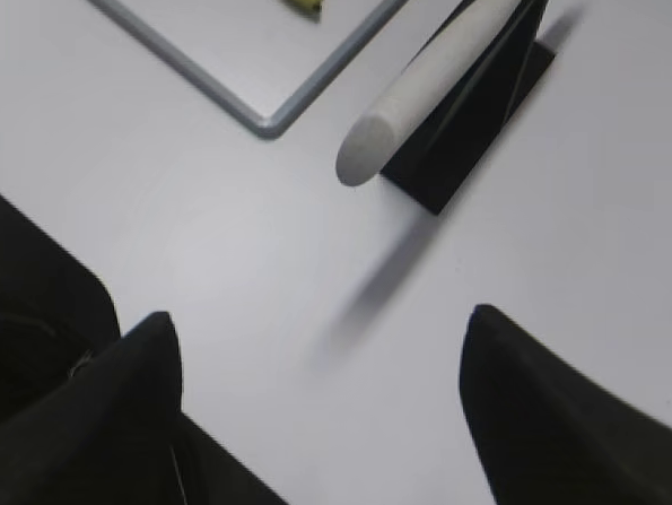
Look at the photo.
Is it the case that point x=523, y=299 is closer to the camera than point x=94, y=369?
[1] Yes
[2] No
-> [2] No
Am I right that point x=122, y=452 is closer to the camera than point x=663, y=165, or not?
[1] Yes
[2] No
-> [1] Yes
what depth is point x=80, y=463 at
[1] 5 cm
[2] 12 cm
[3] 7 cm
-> [3] 7 cm
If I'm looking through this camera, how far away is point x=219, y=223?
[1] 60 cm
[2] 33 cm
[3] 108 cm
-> [2] 33 cm
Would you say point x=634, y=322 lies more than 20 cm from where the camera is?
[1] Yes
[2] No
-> [1] Yes
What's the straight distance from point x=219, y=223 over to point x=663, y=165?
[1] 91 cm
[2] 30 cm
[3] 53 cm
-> [2] 30 cm
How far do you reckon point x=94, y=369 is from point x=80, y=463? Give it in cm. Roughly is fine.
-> 2 cm
